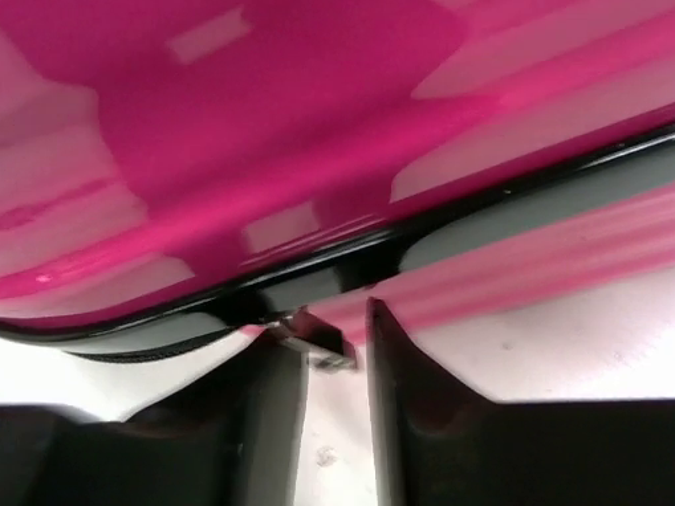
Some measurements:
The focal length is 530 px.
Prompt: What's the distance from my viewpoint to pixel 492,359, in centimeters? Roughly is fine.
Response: 20 centimeters.

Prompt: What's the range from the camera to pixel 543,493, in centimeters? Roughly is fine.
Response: 3 centimeters.

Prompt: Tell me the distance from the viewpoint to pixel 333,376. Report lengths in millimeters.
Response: 218 millimeters.

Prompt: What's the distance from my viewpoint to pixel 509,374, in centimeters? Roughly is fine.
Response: 19 centimeters.

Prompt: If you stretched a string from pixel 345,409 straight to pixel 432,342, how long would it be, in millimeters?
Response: 44 millimeters.

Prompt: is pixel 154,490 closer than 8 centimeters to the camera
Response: Yes.

